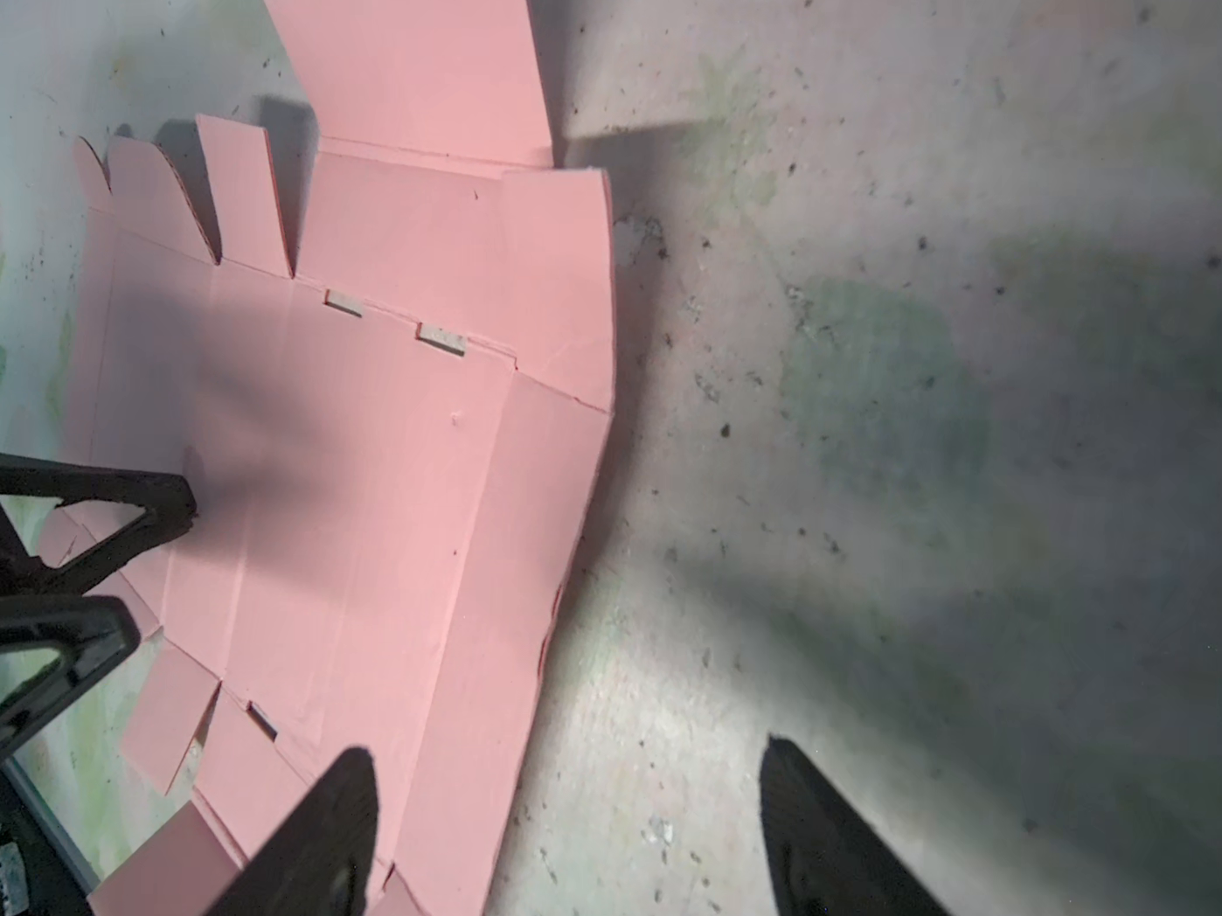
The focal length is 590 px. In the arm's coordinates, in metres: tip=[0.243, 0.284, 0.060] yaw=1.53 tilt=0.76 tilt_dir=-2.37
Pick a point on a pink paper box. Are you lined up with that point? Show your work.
Pink paper box: pixel (373, 392)
Going straight down, the gripper lands at: (673, 681)
Offset right in the image ≈ -0.096 m
Offset up in the image ≈ 0.065 m
Image right, in the arm's axes = (cos(yaw), sin(yaw)) = (cos(1.53), sin(1.53)) = (0.041, 0.999)
Image up, in the arm's axes = (-sin(yaw), cos(yaw)) = (-0.999, 0.041)
Move = offset right × image right + offset up × image up = -0.096 × (0.041, 0.999) + 0.065 × (-0.999, 0.041) = (-0.069, -0.093) m
Goal = tip + move = (0.243, 0.284) + (-0.069, -0.093) = (0.174, 0.191) m
Length of the move = √((-0.069)² + (-0.093)²) = 0.116 m
Lined up (within 0.02 m)? 0.116 ≥ 0.02, so no
